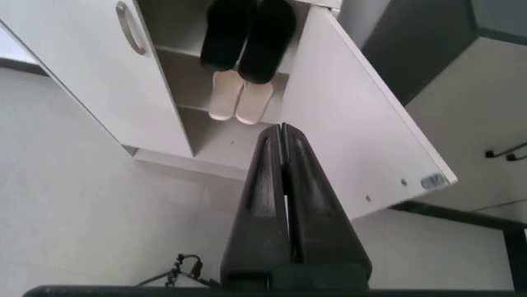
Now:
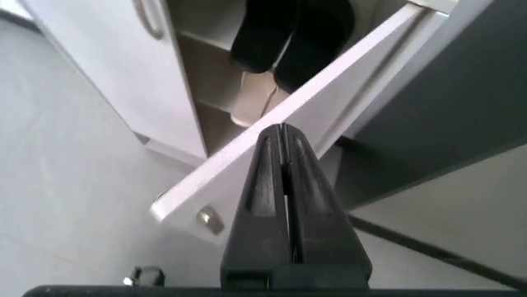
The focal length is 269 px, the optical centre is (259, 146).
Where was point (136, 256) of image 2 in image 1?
[143, 258]
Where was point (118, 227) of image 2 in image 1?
[122, 235]
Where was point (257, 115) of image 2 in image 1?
[231, 109]
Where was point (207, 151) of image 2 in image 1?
[192, 150]
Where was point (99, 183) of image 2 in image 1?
[97, 199]
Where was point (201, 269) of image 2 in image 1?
[205, 258]
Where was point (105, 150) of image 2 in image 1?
[98, 168]
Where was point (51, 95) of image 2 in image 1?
[37, 126]
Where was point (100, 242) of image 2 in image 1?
[108, 251]
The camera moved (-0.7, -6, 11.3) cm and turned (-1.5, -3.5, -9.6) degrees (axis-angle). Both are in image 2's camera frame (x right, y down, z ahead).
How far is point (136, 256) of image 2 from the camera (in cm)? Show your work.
In image 1: (143, 258)
Lens distortion: small
Without the rotation = (143, 258) rotated by (1.5, 3.5, 9.6) degrees = (147, 228)
Shift in y = 228 − 256 = -28 px
Pixels from centre = 228 − 146 = 82 px
Depth = (focal length × move down − pixels from centre × move ahead) / shift = (269 × (-6) − 82 × 11.3) / (-28) = (-1614 − 926.6) / (-28) = -2540.6 / (-28) = 90.7 cm
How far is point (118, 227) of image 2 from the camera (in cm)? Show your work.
In image 1: (122, 235)
Lens distortion: small
Without the rotation = (122, 235) rotated by (1.5, 3.5, 9.6) degrees = (131, 203)
Shift in y = 203 − 227 = -24 px
Pixels from centre = 203 − 146 = 57 px
Depth = (focal length × move down − pixels from centre × move ahead) / shift = (269 × (-6) − 57 × 11.3) / (-24) = (-1614 − 644.1) / (-24) = -2258.1 / (-24) = 94.1 cm
